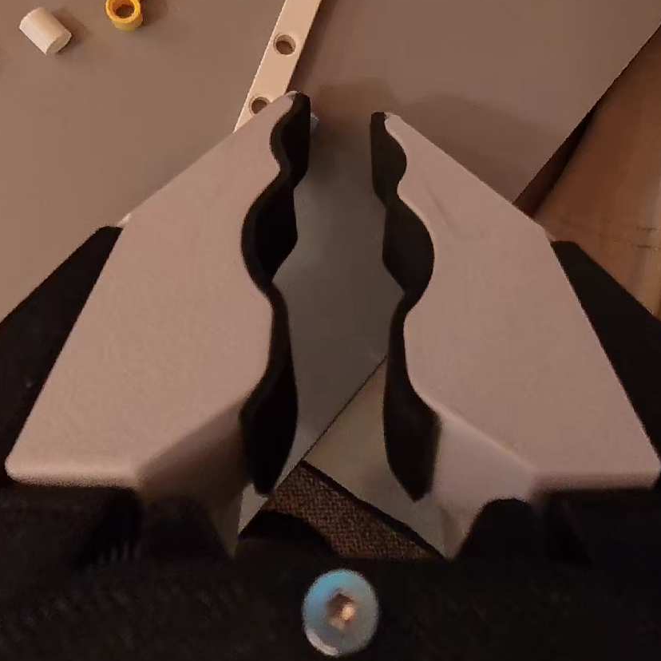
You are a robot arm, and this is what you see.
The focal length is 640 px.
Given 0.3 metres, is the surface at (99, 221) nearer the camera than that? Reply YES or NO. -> YES.
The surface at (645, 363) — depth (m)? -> 0.078 metres.
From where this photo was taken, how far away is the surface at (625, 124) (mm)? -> 198 millimetres.
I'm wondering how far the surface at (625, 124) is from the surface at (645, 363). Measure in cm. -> 15.3 centimetres.
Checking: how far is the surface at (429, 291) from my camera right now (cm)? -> 8.6 centimetres.
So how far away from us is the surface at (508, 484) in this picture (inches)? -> 2.8 inches.
